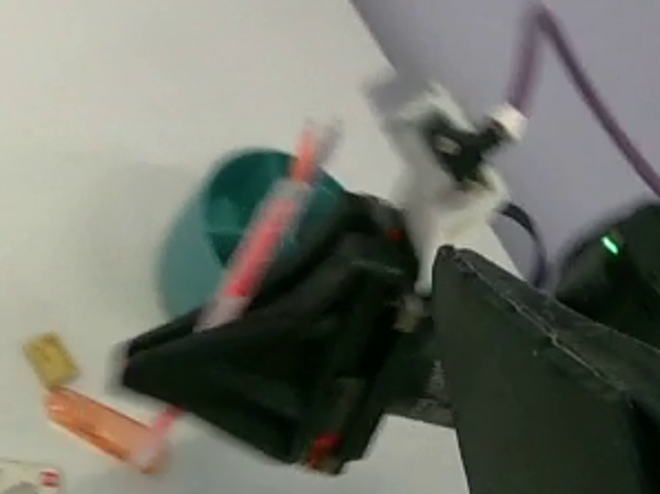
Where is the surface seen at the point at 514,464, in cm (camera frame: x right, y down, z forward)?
(2.2, 2.6, 11.3)

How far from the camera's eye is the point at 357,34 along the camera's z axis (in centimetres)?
96.5

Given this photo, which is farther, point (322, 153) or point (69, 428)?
point (322, 153)

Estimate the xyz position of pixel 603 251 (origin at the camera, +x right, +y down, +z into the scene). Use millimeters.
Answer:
(97, 1, 325)

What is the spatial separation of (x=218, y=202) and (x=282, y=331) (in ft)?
1.010

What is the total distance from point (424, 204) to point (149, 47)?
51.2 cm

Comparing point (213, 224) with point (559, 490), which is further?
point (213, 224)

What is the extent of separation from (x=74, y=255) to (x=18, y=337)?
79 mm

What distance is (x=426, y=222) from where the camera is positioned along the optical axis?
13.04 inches

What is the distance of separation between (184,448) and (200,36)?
1.339 ft

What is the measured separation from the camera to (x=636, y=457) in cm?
8.1

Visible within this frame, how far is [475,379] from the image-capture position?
0.425 feet

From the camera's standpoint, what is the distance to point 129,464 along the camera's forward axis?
559mm

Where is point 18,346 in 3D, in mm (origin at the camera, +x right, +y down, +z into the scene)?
(-203, 66, 558)

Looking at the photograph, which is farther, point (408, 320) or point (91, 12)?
point (91, 12)

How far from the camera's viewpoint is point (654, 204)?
33.7cm

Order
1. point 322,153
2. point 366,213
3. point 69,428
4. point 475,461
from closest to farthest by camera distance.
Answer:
point 475,461
point 366,213
point 69,428
point 322,153

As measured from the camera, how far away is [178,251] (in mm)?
594

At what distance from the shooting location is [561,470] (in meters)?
0.098

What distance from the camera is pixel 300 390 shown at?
0.355 meters

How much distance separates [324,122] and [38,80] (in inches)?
11.31

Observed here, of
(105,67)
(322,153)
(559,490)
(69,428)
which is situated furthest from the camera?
(105,67)

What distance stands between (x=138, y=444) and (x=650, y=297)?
35.4 cm
